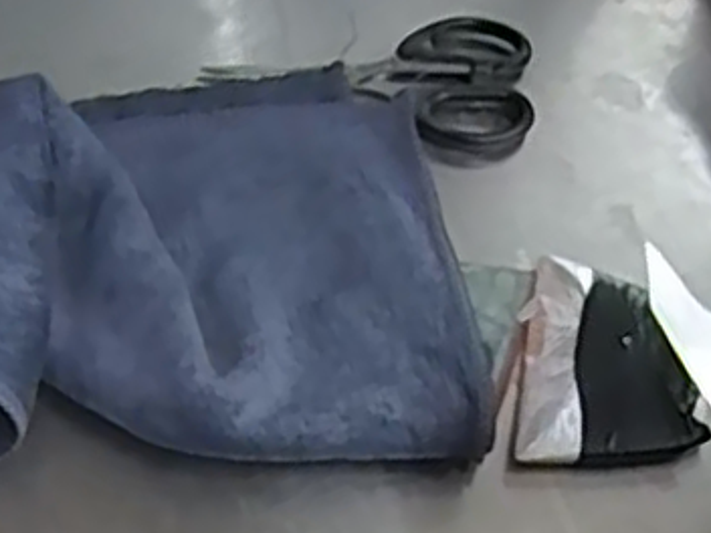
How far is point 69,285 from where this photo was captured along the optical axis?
0.39 metres

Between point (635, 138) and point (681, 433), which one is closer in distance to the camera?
point (681, 433)

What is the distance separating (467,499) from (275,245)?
11.8 cm

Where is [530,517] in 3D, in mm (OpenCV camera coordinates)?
(55, 81, 379)

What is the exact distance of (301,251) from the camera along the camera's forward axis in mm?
429

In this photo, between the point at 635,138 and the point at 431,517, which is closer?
the point at 431,517

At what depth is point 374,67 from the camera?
50.4 centimetres

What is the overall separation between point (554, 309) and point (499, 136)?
0.09 m

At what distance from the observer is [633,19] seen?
0.55 metres

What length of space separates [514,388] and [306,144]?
131 mm

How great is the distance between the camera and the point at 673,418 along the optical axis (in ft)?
1.33

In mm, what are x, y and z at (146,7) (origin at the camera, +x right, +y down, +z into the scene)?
(-97, -118, 534)

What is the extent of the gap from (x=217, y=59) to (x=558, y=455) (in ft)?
0.76

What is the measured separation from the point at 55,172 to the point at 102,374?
0.08 metres

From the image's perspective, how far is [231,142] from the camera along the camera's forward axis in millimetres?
468

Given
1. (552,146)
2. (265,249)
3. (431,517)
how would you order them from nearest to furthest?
(431,517) → (265,249) → (552,146)

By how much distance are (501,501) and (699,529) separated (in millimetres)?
60

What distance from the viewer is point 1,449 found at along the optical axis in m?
0.36

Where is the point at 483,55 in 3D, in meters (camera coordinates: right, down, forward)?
(0.050, -0.086, 0.512)

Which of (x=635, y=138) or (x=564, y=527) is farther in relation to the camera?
(x=635, y=138)

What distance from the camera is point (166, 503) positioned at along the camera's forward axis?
1.192 feet

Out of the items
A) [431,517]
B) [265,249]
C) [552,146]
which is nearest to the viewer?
[431,517]

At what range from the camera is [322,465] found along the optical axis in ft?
1.23
